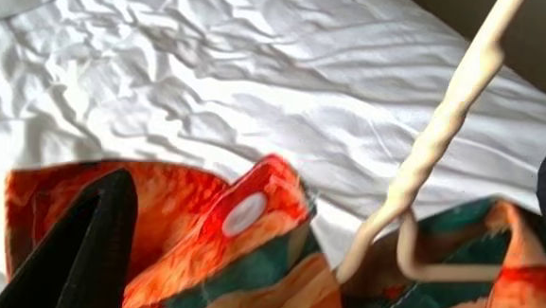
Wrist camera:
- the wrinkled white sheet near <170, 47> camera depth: 74.9 cm
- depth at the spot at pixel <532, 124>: 64.7 cm
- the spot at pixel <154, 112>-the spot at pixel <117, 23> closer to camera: the spot at pixel <154, 112>
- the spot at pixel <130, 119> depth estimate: 66.7 cm
